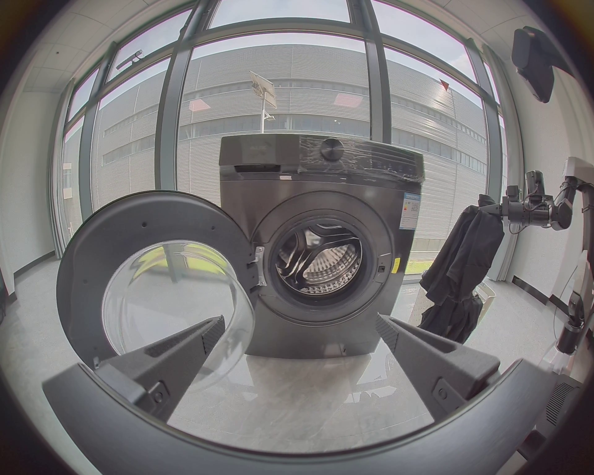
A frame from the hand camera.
Operator: Which is the more distant of the spot at pixel column 354, row 198 and the spot at pixel column 339, row 382? Answer in a sentence.
Robot: It's the spot at pixel column 339, row 382.
Operator: What's the distance to the spot at pixel column 211, row 180 from the camera position? Report lengths in mm. Tell me briefly.
Robot: 1021 mm or so.
Operator: dist the spot at pixel column 393, row 297 to the spot at pixel column 339, row 382? Report lengths in mm. Tell me briefly.
Robot: roughly 407 mm
Operator: For the log: distance between the spot at pixel column 287, row 143 and the spot at pixel column 426, row 199? Report lengths in mm. Tell me briefly.
Robot: About 1243 mm, straight-line.
